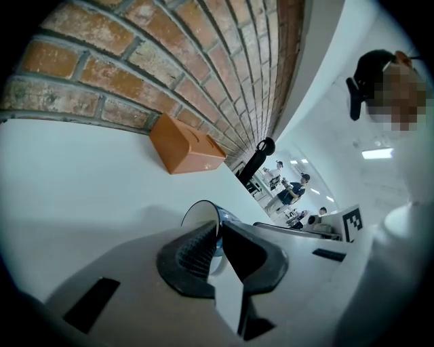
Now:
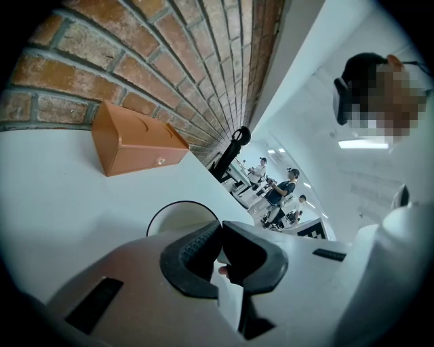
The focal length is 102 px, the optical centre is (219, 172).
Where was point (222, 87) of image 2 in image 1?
[252, 104]
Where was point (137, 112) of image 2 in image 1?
[187, 124]
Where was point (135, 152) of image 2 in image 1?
[196, 158]
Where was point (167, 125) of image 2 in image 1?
[208, 136]
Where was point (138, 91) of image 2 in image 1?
[191, 108]
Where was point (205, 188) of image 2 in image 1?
[236, 192]
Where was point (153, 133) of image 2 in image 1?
[202, 143]
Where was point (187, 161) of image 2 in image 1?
[222, 168]
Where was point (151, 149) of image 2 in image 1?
[205, 156]
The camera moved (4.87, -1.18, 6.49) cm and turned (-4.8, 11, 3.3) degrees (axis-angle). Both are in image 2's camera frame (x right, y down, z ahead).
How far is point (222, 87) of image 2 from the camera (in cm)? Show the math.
Same point in image 1: (252, 104)
Lens distortion: too large to triangulate
Depth by eye ≈ 38.7 cm
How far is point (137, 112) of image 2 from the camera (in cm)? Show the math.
Same point in image 1: (187, 124)
Lens distortion: too large to triangulate
Depth by eye ≈ 20.8 cm
